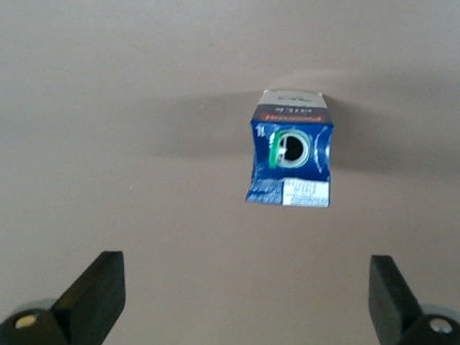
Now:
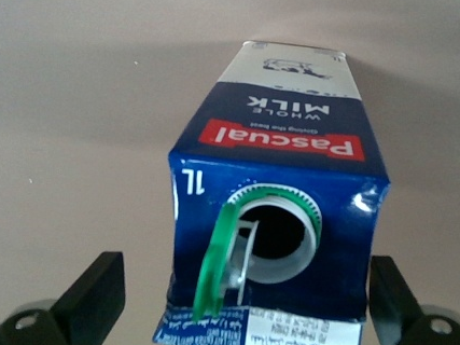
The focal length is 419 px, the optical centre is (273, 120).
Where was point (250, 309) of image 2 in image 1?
[285, 181]
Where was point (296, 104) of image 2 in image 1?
[297, 109]
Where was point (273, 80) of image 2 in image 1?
[284, 102]
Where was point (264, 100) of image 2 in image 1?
[282, 108]
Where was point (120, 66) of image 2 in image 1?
[191, 109]
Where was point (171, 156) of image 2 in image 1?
[252, 122]
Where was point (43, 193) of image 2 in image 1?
[138, 195]
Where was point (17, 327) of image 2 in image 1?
on the gripper
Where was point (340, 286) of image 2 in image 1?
[319, 169]
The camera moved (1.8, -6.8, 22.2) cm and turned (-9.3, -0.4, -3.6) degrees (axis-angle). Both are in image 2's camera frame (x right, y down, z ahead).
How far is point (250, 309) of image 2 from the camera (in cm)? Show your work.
In image 1: (285, 181)
Lens distortion: small
Corrected for the turn = (285, 181) rotated by (9.3, 0.4, 3.6) degrees = (286, 113)
Parallax in y = 113 − 309 = -196 px
Pixels from centre = 113 − 120 = -7 px
Depth = (focal length × move down − pixels from centre × move ahead) / parallax = (419 × (-6.8) − (-7) × 22.2) / (-196) = (-2849.2 − (-155.4)) / (-196) = -2693.8 / (-196) = 13.7 cm
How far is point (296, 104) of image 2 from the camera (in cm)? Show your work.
In image 1: (297, 109)
Lens distortion: small
Corrected for the turn = (297, 109) rotated by (9.3, 0.4, 3.6) degrees = (303, 42)
Parallax in y = 42 − 104 = -62 px
Pixels from centre = 42 − 120 = -78 px
Depth = (focal length × move down − pixels from centre × move ahead) / parallax = (419 × (-6.8) − (-78) × 22.2) / (-62) = (-2849.2 − (-1731.6)) / (-62) = -1117.6 / (-62) = 18.0 cm
